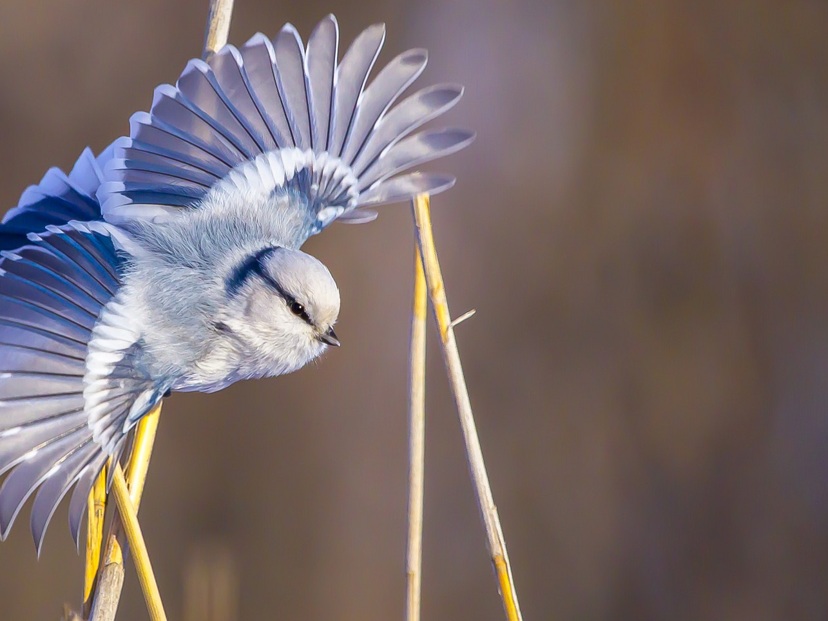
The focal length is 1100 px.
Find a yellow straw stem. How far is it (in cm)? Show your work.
Position in the image: (93, 537)
Edges: (86, 618), (103, 467)
Size in the image = √((103 − 86)² + (618 − 467)²) = 152 px
Physical size ≈ 3.7 cm
Distance from the camera = focal length × physical size ÷ size in the image = 1100 × 3.7 ÷ 152 = 26.8 cm
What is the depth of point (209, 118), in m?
0.270
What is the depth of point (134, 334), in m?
0.262
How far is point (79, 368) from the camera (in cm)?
26.0
